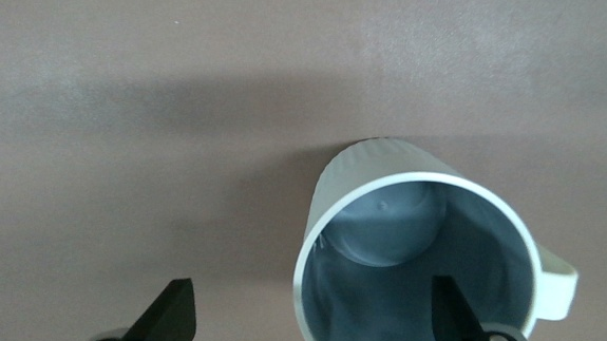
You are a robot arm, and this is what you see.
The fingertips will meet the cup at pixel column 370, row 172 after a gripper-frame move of 2.1 centimetres to the right, 5.0 centimetres up and 1.9 centimetres back.
